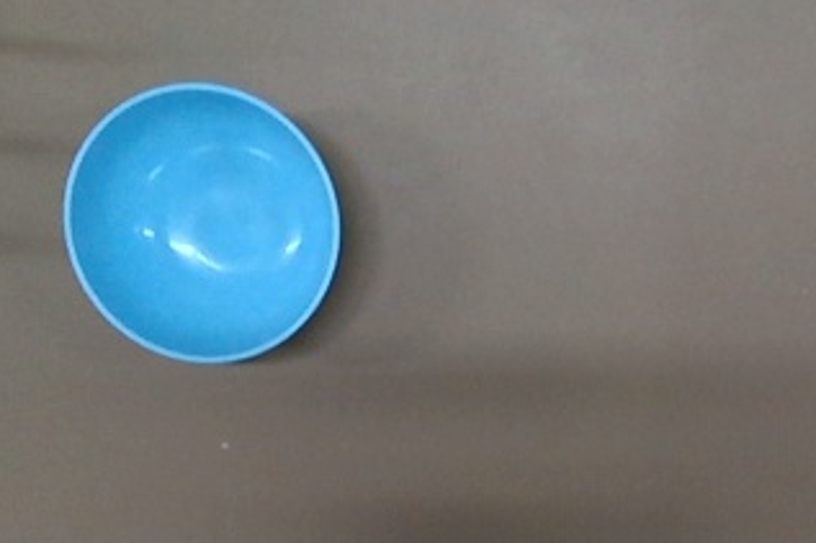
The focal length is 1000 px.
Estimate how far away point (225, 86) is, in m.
0.525
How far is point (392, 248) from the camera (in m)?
0.539
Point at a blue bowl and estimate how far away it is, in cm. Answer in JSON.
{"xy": [202, 220], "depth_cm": 52.5}
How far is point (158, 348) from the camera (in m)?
0.504
